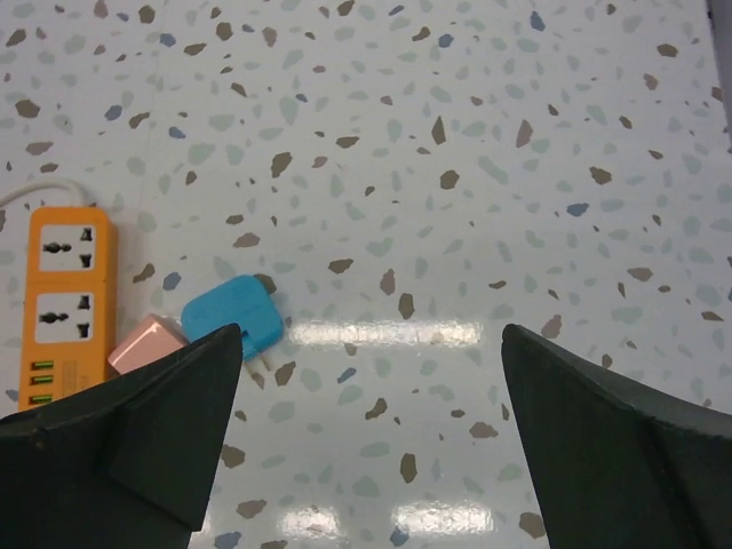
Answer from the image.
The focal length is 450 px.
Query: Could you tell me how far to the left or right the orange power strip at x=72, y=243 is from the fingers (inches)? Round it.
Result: left: 8 inches
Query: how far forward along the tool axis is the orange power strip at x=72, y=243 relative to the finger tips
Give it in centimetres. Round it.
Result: 14 centimetres
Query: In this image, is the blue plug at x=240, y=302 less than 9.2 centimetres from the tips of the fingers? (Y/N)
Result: N
